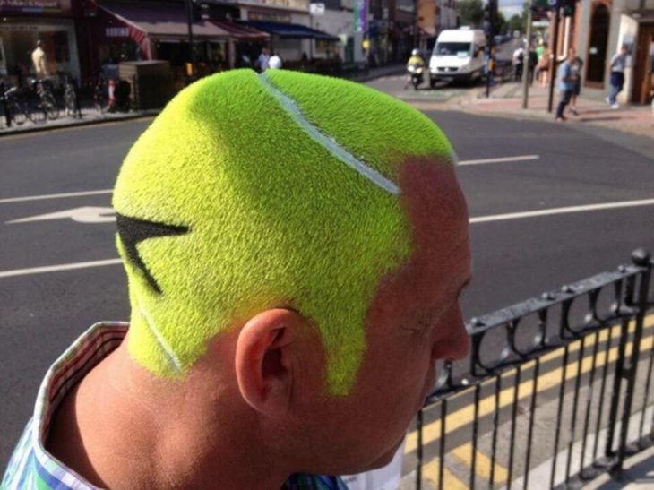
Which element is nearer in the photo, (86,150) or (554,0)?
(86,150)

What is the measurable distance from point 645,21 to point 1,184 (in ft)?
54.6

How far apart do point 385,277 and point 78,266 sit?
5572 mm

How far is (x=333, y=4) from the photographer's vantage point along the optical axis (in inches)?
1660

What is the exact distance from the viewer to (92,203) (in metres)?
7.96

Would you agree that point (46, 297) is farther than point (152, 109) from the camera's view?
No

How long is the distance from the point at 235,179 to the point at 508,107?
1914 centimetres

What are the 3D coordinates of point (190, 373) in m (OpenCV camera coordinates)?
(-0.19, 0.17, 0.86)

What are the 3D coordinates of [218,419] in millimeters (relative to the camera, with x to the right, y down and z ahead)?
(-149, 239, 867)

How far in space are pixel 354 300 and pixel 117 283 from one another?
4.99m

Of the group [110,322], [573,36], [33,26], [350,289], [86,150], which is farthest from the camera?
[573,36]

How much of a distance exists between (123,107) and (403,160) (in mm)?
18265

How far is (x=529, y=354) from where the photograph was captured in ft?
7.98

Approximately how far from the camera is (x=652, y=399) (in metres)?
3.71

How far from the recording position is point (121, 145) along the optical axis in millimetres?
12312

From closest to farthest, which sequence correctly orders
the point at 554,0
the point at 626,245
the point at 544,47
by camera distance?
the point at 626,245
the point at 554,0
the point at 544,47

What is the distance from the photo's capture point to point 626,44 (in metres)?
17.9

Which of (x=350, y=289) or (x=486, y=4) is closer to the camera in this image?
(x=350, y=289)

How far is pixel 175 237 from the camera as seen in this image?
84cm

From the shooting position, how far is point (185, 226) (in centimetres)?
83

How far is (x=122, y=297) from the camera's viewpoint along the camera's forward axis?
519 centimetres

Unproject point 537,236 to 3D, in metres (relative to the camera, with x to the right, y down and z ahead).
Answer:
(2.17, -0.08, 6.56)

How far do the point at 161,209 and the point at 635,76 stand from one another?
781 inches
